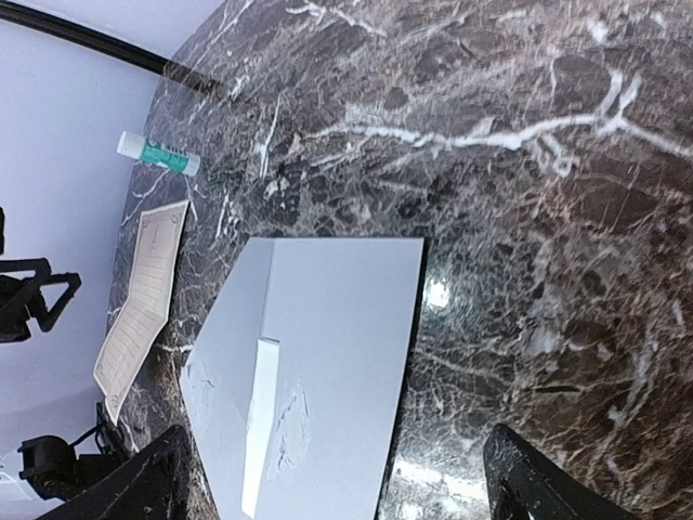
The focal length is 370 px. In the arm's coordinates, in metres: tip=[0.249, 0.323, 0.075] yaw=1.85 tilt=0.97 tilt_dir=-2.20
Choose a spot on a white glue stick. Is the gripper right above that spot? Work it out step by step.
White glue stick: pixel (135, 146)
Going straight down, the gripper lands at: (447, 415)
Gap right in the image ≈ -0.258 m
Gap up in the image ≈ 0.218 m
Image right, in the arm's axes = (cos(yaw), sin(yaw)) = (cos(1.85), sin(1.85)) = (-0.276, 0.961)
Image up, in the arm's axes = (-sin(yaw), cos(yaw)) = (-0.961, -0.276)
Move = gap right · image right + gap up · image up = -0.258 · (-0.276, 0.961) + 0.218 · (-0.961, -0.276) = (-0.138, -0.308) m
New position = tip + move = (0.249, 0.323) + (-0.138, -0.308) = (0.111, 0.015) m
Length of the move = √((-0.138)² + (-0.308)²) = 0.338 m
Lined up (within 0.02 m)? 0.338 ≥ 0.02, so no
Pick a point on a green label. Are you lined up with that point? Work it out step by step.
Green label: pixel (155, 154)
Going straight down, the gripper lands at: (447, 415)
Gap right in the image ≈ -0.257 m
Gap up in the image ≈ 0.216 m
Image right, in the arm's axes = (cos(yaw), sin(yaw)) = (cos(1.85), sin(1.85)) = (-0.276, 0.961)
Image up, in the arm's axes = (-sin(yaw), cos(yaw)) = (-0.961, -0.276)
Move = gap right · image right + gap up · image up = -0.257 · (-0.276, 0.961) + 0.216 · (-0.961, -0.276) = (-0.137, -0.307) m
New position = tip + move = (0.249, 0.323) + (-0.137, -0.307) = (0.112, 0.016) m
Length of the move = √((-0.137)² + (-0.307)²) = 0.336 m
Lined up (within 0.02 m)? 0.336 ≥ 0.02, so no
